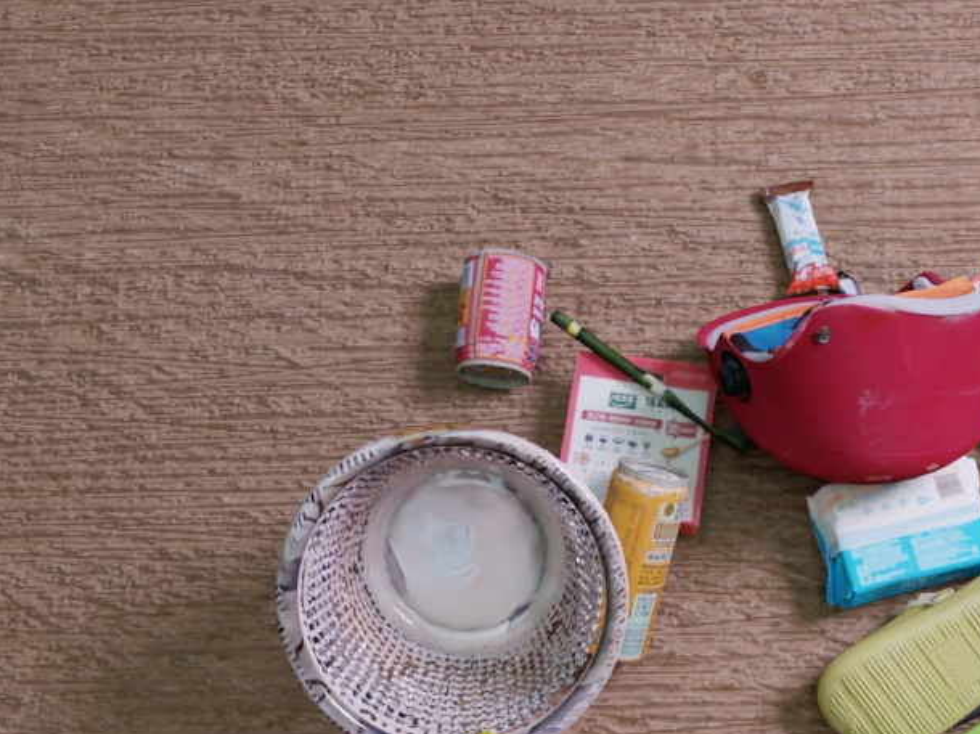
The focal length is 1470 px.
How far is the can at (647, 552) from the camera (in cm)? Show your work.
Opposite edges: (668, 467), (620, 658)
True span ≈ 14.6 cm
Apparent span = √((668 - 620)² + (658 - 467)²) = 197 px
Depth = focal length × true span / apparent span = 1470 × 14.6 / 197 = 108.9 cm
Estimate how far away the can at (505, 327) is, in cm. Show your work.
Opposite edges: (508, 249), (492, 388)
True span ≈ 11.0 cm
Apparent span = √((508 - 492)² + (388 - 249)²) = 140 px
Depth = focal length × true span / apparent span = 1470 × 11.0 / 140 = 115.5 cm
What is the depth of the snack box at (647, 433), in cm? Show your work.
Opposite edges: (706, 367), (681, 533)
True span ≈ 13.1 cm
Apparent span = √((706 - 681)² + (533 - 367)²) = 168 px
Depth = focal length × true span / apparent span = 1470 × 13.1 / 168 = 114.6 cm
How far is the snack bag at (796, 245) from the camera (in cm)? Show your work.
Opposite edges: (788, 183), (815, 293)
True span ≈ 9.1 cm
Apparent span = √((815 - 788)² + (293 - 183)²) = 113 px
Depth = focal length × true span / apparent span = 1470 × 9.1 / 113 = 118.4 cm
